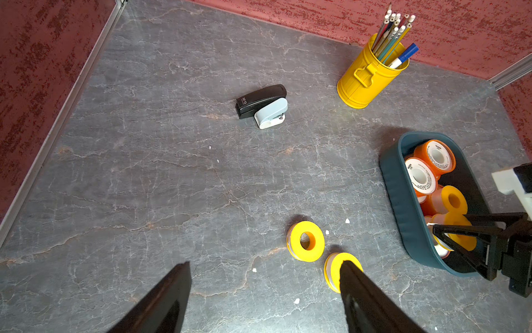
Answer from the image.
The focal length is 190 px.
Input: If the yellow roll @ [309, 254] were moved halfway toward the orange sealing tape roll @ [433, 151], would it then be left of the orange sealing tape roll @ [433, 151] in the camera's view? Answer in JSON.
Output: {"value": "yes"}
Input: A vertical line starts at the photo's centre and slides sideways. To reach a side edge without ever crossing the teal storage box @ [416, 236], which way should it slide, left or right? Answer in JSON.
Output: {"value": "left"}
Input: Which one, the yellow roll @ [309, 254] or the orange sealing tape roll @ [433, 151], is not the rightmost of the two? Answer in JSON.
Output: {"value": "the yellow roll"}
Input: If the photo were rotated 90 degrees clockwise, which would be further left: the orange sealing tape roll @ [433, 151] or the yellow roll @ [309, 254]? Answer in JSON.
Output: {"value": "the yellow roll"}
